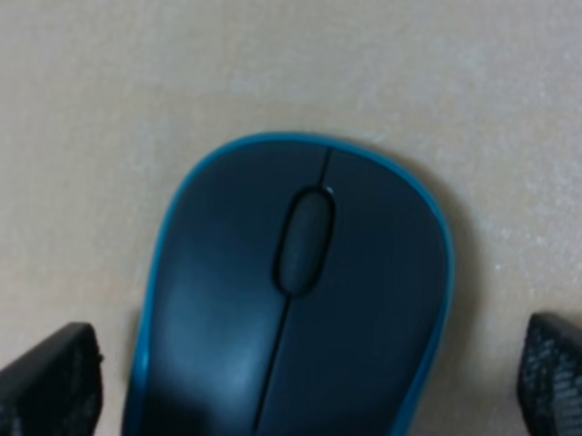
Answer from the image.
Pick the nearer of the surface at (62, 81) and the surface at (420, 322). The surface at (420, 322).
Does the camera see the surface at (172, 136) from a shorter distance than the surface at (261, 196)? No.
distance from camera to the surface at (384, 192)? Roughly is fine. Approx. 11 cm.
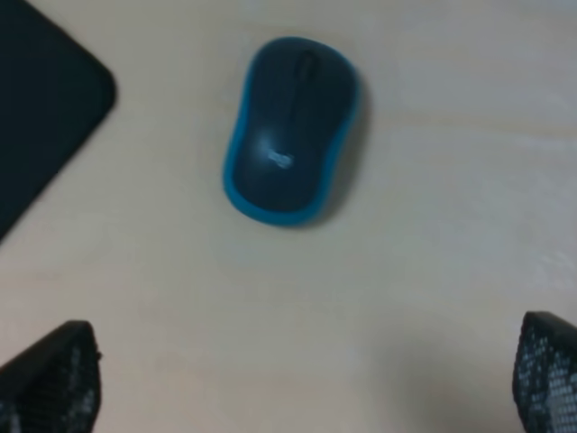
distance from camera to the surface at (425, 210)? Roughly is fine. Approx. 30 cm.
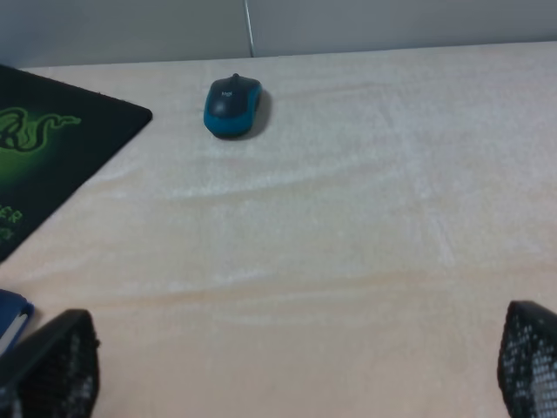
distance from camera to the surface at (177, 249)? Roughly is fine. Approx. 47 cm.
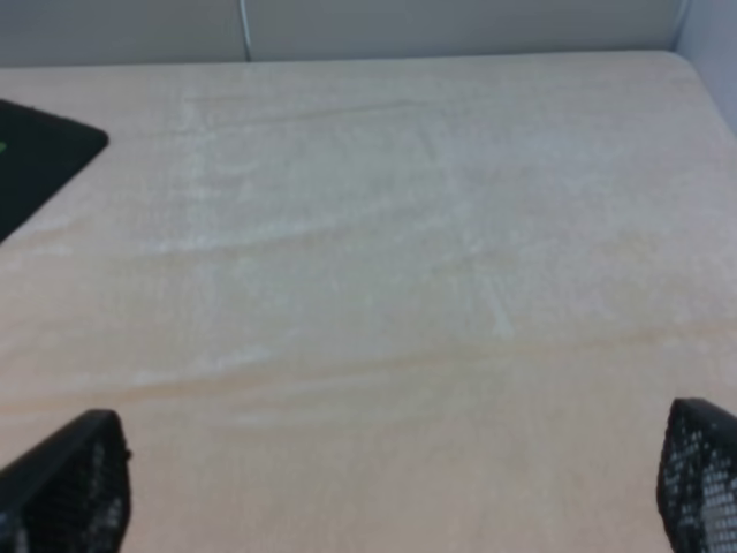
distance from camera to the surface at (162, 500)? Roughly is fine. Approx. 37 cm.
